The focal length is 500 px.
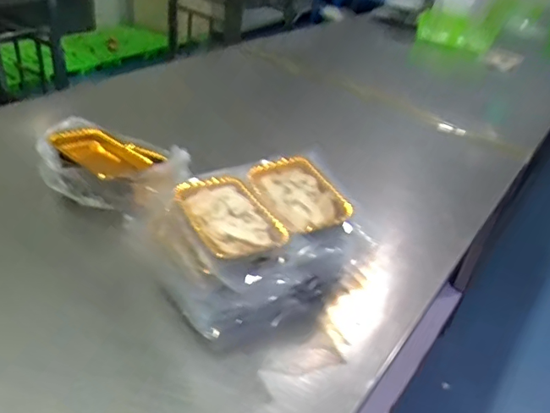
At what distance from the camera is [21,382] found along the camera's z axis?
2.166 feet

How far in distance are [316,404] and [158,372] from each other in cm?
21.6

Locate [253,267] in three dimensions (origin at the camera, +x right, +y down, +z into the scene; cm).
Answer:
(-3.0, 8.6, 70.7)

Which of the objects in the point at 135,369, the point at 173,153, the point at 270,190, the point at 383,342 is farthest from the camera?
the point at 173,153

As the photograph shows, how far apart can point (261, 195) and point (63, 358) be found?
382mm

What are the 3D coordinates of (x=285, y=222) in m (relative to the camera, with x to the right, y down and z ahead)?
(0.017, 0.025, 0.810)

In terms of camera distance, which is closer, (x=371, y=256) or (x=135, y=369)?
(x=135, y=369)

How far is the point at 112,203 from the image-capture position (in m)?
0.903

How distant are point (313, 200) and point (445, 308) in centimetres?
97.5

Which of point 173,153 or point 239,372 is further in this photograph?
point 173,153

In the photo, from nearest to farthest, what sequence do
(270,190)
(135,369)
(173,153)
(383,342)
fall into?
1. (135,369)
2. (383,342)
3. (270,190)
4. (173,153)

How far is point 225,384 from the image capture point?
0.668 metres

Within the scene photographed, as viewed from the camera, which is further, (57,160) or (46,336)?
(57,160)

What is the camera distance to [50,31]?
7.750 feet

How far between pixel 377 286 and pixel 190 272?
15.39 inches

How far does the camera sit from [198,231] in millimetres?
736

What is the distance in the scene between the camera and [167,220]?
77.0 centimetres

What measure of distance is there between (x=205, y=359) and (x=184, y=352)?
0.114 ft

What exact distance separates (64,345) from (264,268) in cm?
29.5

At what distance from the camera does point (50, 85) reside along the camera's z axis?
2.548m

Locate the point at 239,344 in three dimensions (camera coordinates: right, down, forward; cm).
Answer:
(-5.0, 19.7, 71.5)

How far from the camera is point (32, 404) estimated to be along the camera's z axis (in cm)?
62.7

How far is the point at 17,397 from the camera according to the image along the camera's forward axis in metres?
0.638
